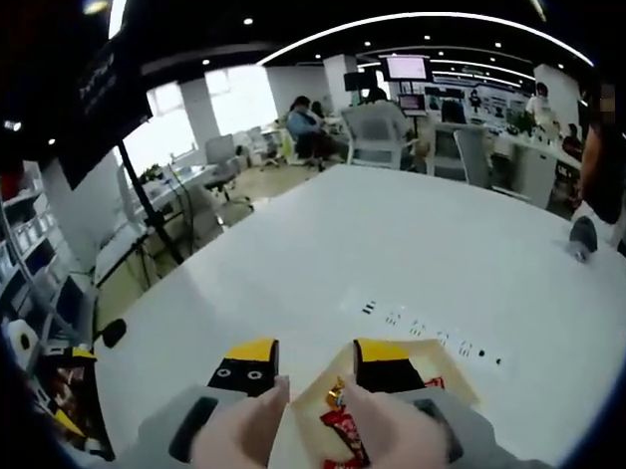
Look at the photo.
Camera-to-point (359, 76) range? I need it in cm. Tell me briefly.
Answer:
Point (359, 76) sits about 269.4 cm away.
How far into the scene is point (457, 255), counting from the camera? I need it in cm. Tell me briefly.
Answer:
The depth is 35.0 cm.
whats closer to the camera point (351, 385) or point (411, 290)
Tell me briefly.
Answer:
Point (351, 385) is nearer the lens.
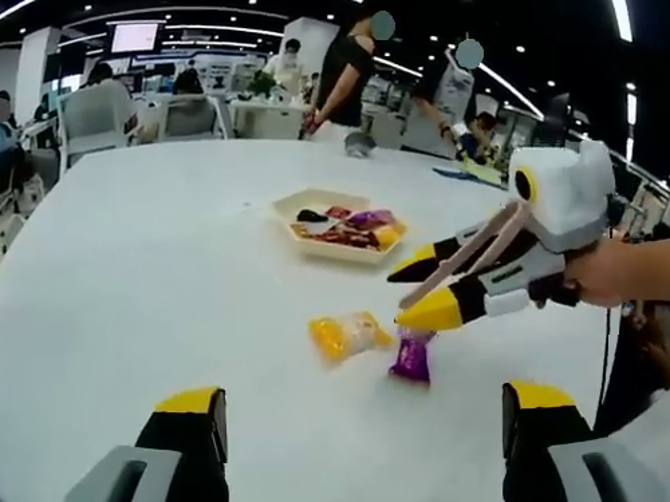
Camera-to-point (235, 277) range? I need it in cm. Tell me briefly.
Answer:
Point (235, 277) sits about 31.7 cm away.
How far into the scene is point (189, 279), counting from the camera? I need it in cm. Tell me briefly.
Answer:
The depth is 29.7 cm.
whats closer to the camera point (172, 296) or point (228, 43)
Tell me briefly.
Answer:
Point (172, 296) is nearer the lens.
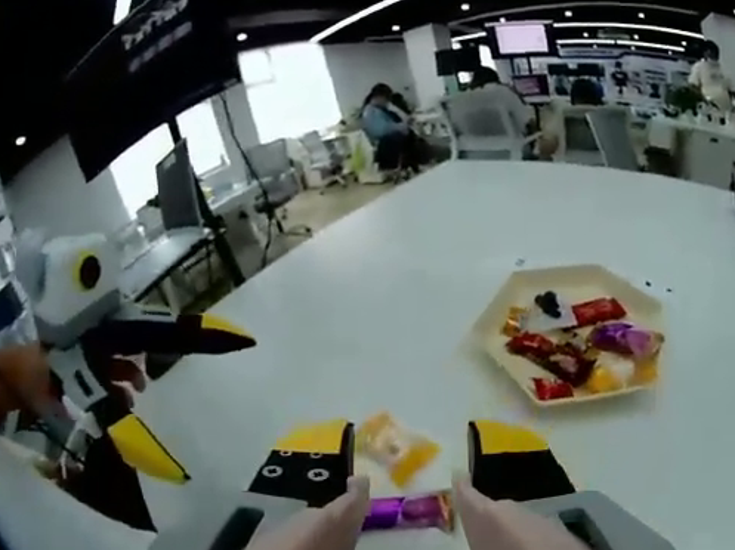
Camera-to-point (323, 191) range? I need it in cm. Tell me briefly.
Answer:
Point (323, 191) sits about 440.5 cm away.
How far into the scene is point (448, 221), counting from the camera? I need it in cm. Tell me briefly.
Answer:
The depth is 61.7 cm.
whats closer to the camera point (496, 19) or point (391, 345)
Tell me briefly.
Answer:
Point (391, 345) is nearer the lens.
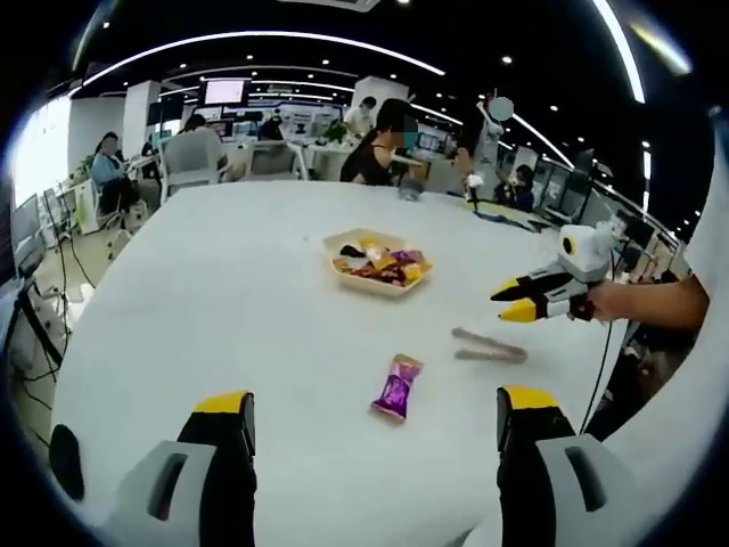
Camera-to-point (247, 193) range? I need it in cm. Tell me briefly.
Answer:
Point (247, 193) sits about 74.6 cm away.
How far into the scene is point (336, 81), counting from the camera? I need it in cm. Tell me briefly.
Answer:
The depth is 439.8 cm.
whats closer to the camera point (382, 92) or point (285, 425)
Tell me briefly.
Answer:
Point (285, 425) is nearer the lens.
